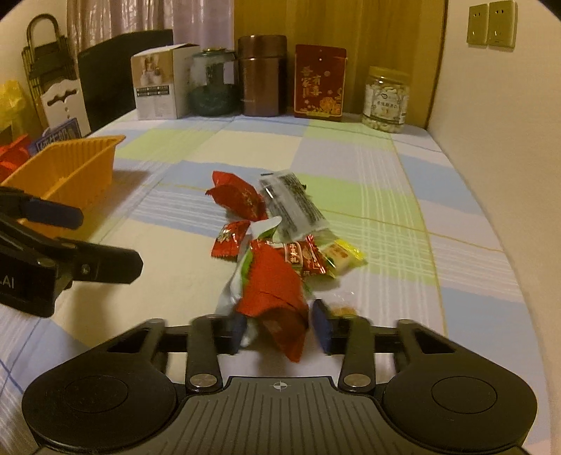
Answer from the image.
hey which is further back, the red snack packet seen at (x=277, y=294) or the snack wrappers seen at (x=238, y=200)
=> Farther: the snack wrappers
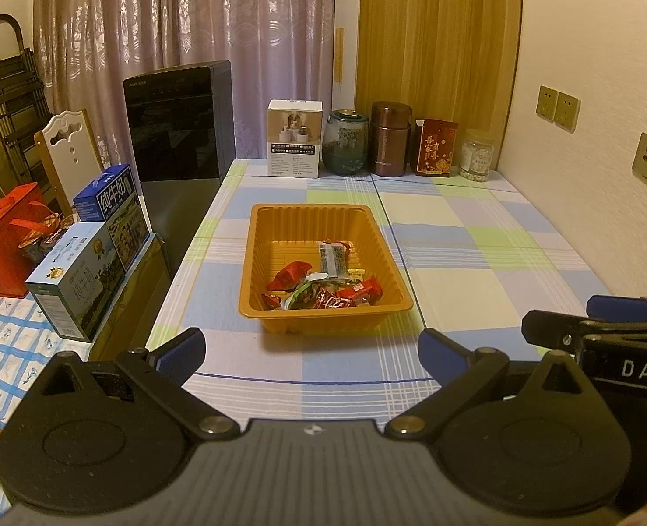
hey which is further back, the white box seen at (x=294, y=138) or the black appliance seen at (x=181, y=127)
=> Farther: the black appliance
